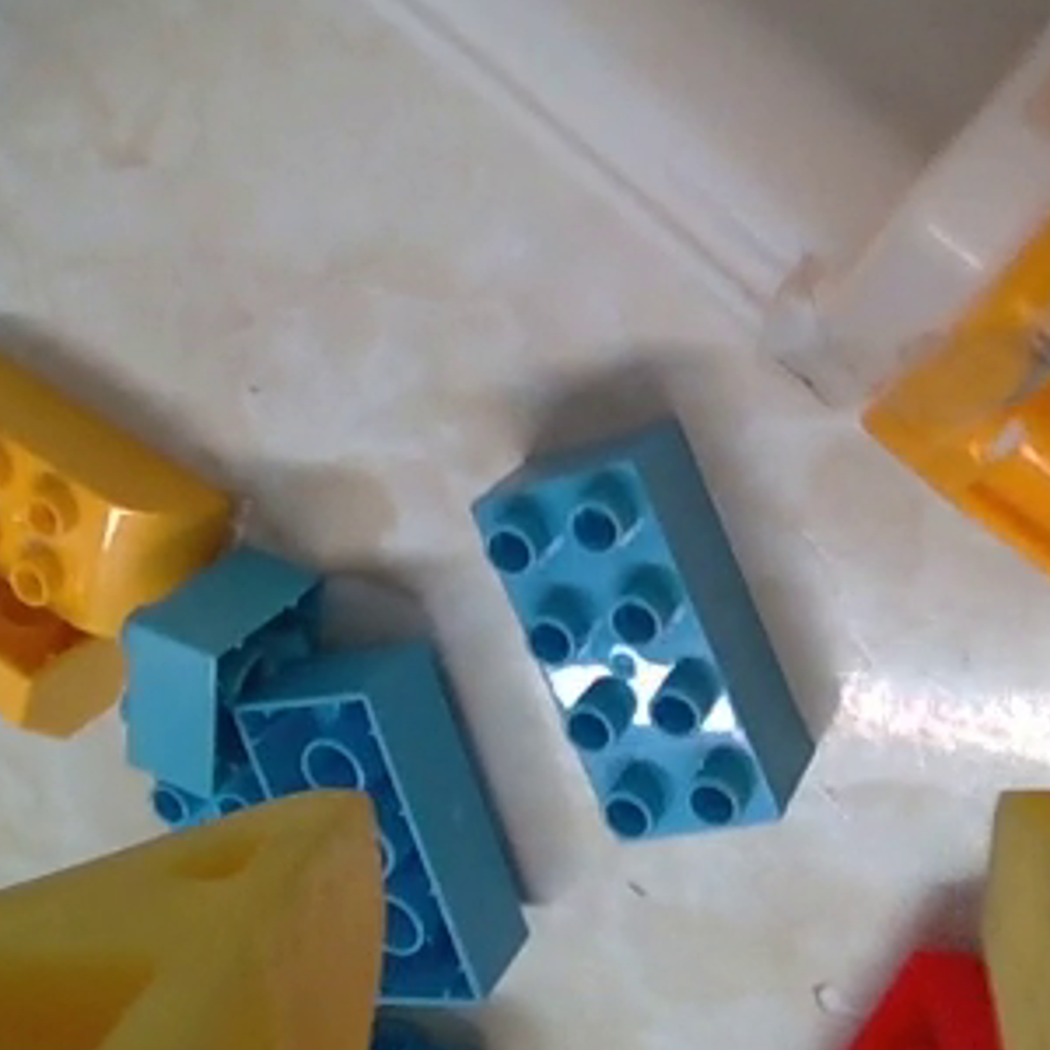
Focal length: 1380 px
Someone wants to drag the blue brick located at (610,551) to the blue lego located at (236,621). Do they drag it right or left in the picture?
left

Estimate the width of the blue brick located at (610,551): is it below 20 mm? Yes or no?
No.

